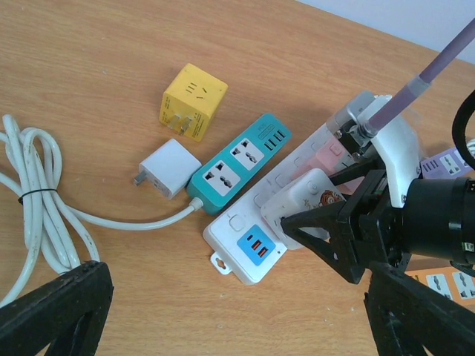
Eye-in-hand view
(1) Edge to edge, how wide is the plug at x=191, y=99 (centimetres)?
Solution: 6.0 cm
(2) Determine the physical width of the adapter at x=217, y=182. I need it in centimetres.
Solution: 4.7 cm
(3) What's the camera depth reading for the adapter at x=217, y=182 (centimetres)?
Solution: 32.7 cm
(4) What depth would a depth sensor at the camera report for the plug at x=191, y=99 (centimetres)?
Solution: 32.8 cm
